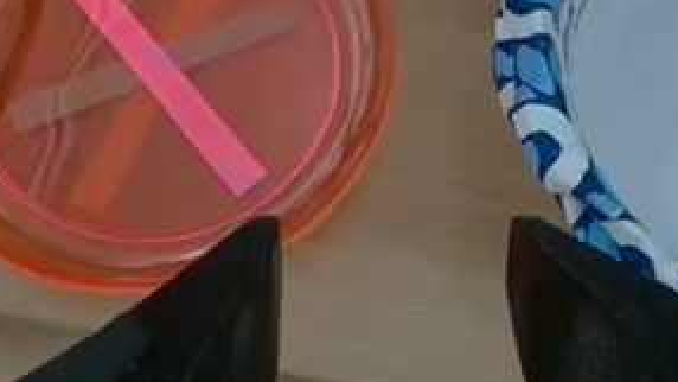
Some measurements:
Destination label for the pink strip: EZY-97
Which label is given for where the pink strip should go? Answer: EZY-97
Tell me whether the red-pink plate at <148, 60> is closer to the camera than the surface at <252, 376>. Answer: no
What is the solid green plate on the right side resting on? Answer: It isn't green; it's white with a blue-patterned rim.
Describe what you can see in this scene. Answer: A see-through reddish-orange round dish with a bright pink strip sits at the left on a light wood-look surface. At the right is part of a white plate with a blue and white patterned rim. Two dark gripper fingers reach in from the bottom.
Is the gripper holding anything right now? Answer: No, nothing is between its fingers.
